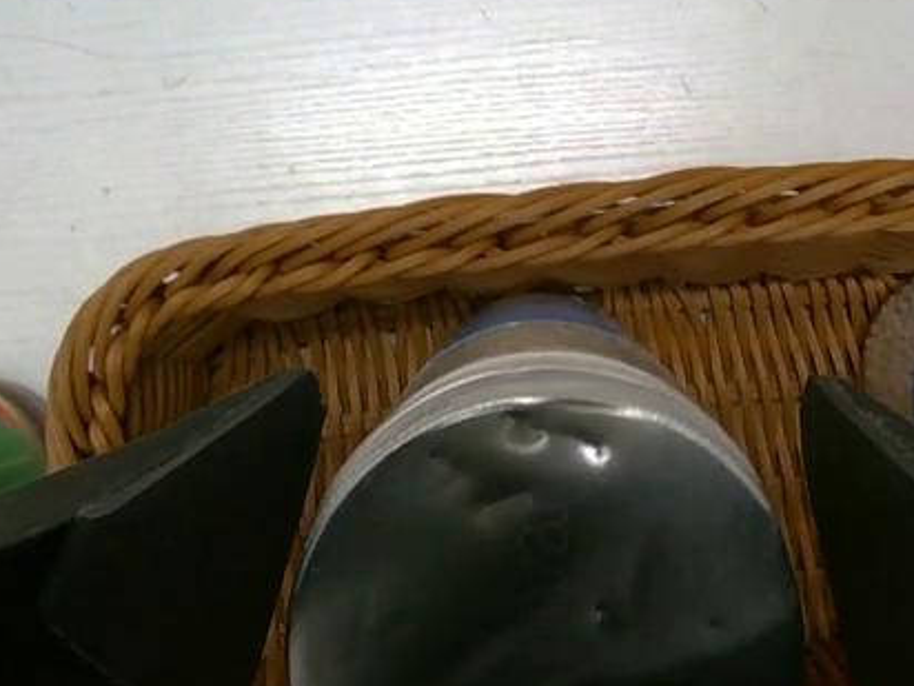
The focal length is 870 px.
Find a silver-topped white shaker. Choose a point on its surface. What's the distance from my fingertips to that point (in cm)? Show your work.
Where the fingertips would meet: pixel (555, 393), depth ≈ 14.9 cm
Silver-topped white shaker: pixel (549, 587), depth ≈ 9.0 cm
Forward = object depth - fingertip depth = 9.0 - 14.9 = -5.9 cm
Right of the fingertips ≈ 0.1 cm
Down from the fingertips ≈ 1.4 cm
Straight-line distance = √(forward² + right² + down²) = √((-5.9)² + 0.1² + 1.4²) = 6.1 cm
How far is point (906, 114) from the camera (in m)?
0.264
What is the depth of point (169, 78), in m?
0.244
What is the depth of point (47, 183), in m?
0.240
